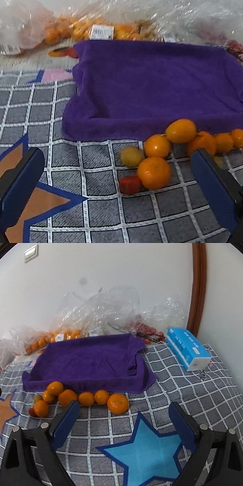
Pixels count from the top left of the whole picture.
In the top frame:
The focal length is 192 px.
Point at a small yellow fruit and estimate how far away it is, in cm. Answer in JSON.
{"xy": [132, 156], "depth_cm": 22.9}
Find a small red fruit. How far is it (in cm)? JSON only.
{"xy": [130, 184], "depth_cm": 20.1}
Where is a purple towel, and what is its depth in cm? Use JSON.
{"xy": [152, 80], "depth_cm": 35.2}
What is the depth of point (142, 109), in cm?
29.9
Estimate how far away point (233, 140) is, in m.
0.249
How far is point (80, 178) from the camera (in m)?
0.212
